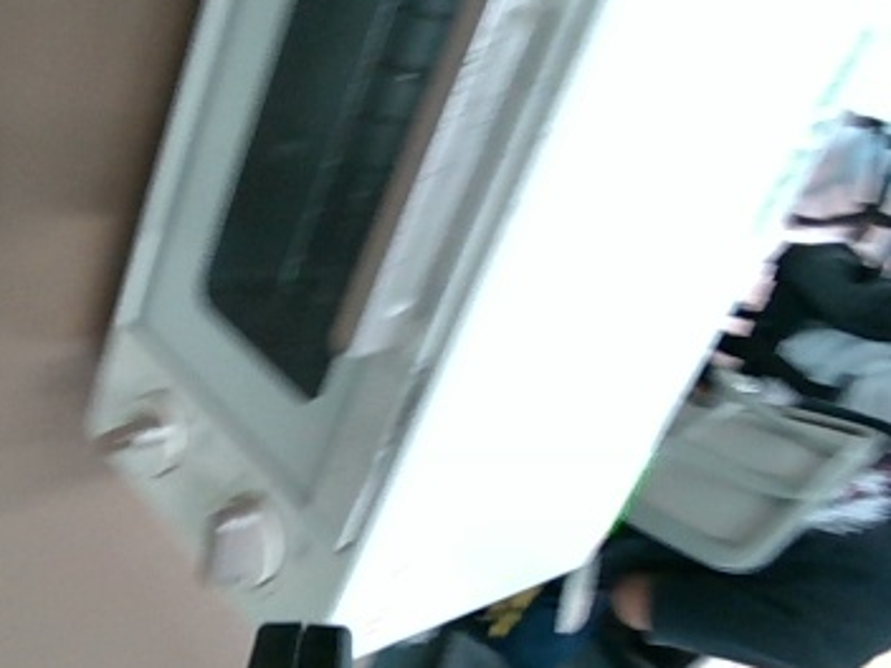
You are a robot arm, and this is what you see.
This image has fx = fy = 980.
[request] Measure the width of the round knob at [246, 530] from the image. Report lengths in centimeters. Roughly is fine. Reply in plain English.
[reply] Close to 3 cm.
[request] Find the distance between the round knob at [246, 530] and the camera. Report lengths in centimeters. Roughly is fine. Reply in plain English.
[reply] Somewhere near 38 cm.
